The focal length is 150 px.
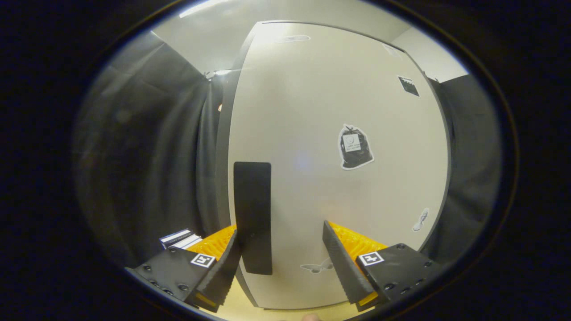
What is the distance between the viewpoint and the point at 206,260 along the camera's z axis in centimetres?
6.6

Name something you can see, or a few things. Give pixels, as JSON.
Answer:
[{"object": "black bag", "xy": [354, 147]}, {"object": "black vertical handle", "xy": [253, 213]}, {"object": "shoe cabinet door", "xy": [312, 111]}, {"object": "butterfly", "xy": [317, 266]}, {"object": "dark strip", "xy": [223, 155]}]
